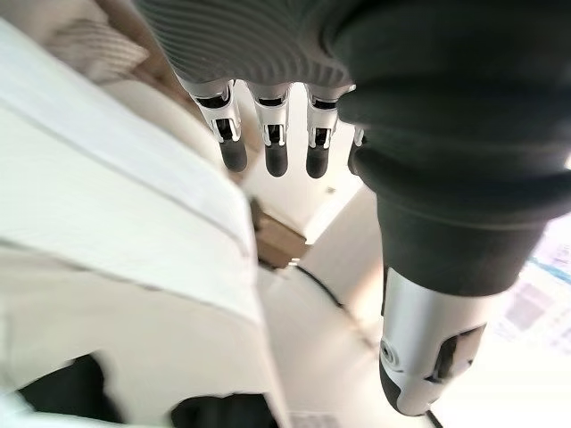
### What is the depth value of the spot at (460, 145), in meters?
Around 0.05 m.

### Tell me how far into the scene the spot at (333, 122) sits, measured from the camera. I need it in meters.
Around 0.14 m.

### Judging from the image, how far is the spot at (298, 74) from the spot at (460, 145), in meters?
Around 0.05 m.

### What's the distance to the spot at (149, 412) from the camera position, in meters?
Around 0.27 m.

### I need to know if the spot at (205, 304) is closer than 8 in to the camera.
No.

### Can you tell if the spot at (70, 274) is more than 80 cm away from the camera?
No.

